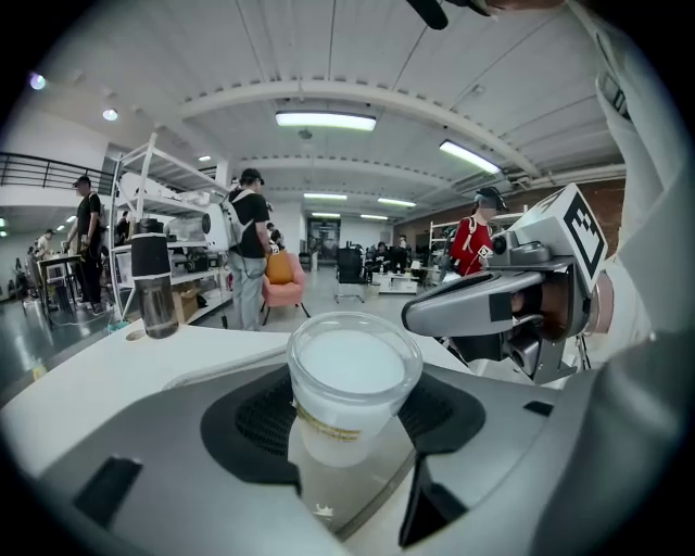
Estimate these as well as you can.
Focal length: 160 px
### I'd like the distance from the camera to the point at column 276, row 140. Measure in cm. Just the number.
229.3

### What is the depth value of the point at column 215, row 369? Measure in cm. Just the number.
19.7

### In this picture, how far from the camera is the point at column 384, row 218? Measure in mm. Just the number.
5083

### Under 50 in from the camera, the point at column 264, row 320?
no

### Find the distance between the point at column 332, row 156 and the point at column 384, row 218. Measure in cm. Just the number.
268.4

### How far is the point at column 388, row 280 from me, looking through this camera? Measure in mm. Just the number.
3657

